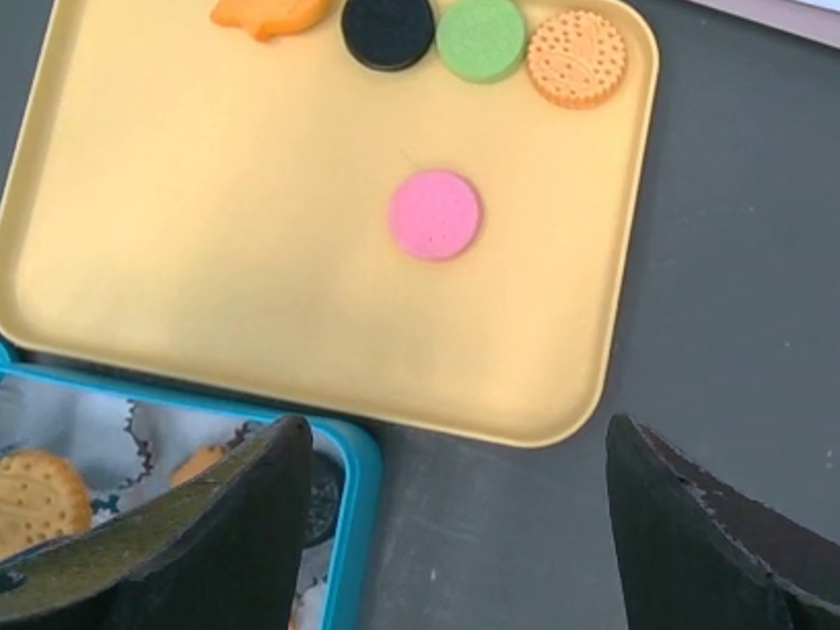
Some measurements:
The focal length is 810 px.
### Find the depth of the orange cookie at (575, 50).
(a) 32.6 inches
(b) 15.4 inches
(b) 15.4 inches

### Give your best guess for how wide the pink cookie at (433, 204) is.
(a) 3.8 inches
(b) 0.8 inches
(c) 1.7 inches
(c) 1.7 inches

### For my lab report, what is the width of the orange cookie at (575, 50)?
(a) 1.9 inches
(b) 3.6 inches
(a) 1.9 inches

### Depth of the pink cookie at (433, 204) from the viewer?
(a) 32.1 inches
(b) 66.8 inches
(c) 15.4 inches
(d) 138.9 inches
(c) 15.4 inches

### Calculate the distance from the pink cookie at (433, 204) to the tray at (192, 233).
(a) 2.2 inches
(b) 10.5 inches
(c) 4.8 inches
(c) 4.8 inches

